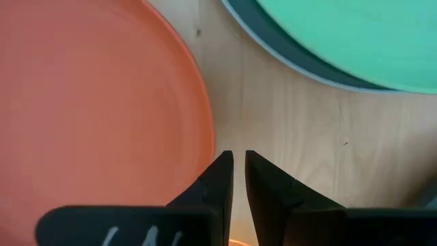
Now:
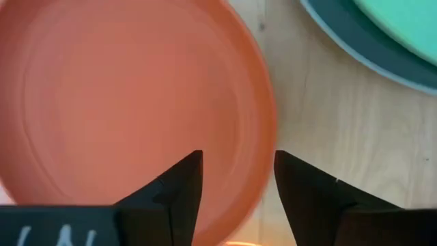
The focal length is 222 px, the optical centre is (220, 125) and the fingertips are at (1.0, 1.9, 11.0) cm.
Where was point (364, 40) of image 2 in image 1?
[286, 46]
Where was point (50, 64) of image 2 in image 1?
out of view
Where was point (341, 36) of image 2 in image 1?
[265, 40]
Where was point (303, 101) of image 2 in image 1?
[242, 101]
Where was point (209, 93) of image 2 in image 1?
[153, 96]
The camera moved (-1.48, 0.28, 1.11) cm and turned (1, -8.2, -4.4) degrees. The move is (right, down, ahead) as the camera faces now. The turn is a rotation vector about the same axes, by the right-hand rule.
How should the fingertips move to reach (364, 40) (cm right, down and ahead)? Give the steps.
In image 1: (286, 46)
Lens distortion: small
Corrected for the turn = (286, 46) rotated by (-1, 8.2, 4.4) degrees = (328, 53)
Disparity in x = 328 - 364 = -36 px
Pixels from centre = 328 - 220 = 108 px
Depth = (focal length × move right - pixels from centre × move ahead) / disparity = (222 × (-1.48) - 108 × 1.11) / (-36) = (-328.56 - 119.88) / (-36) = -448.44 / (-36) = 12.5 cm
Right of the camera = (x - centre x) × depth / focal length = (364 - 220) × 12.5 / 222 = 8.1 cm
Down from the camera = (y - centre y) × depth / focal length = (40 - 125) × 12.5 / 222 = -4.8 cm
Offset = (right, down, depth) - fingertips = (8.1, -4.8, 12.5) - (1.0, 1.9, 11.0) = (7.1, -6.7, 1.5) cm
Between the fingers? no
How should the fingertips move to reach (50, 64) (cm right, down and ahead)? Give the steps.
In image 1: out of view, so can't triangulate
Depth by eye ≈ 15.5 cm
Right of the camera ≈ -12.1 cm
Down from the camera ≈ -4.3 cm
Offset = (right, down, depth) - fingertips = (-12.1, -4.3, 15.5) - (1.0, 1.9, 11.0) = (-13.1, -6.2, 4.5) cm
Between the fingers? no
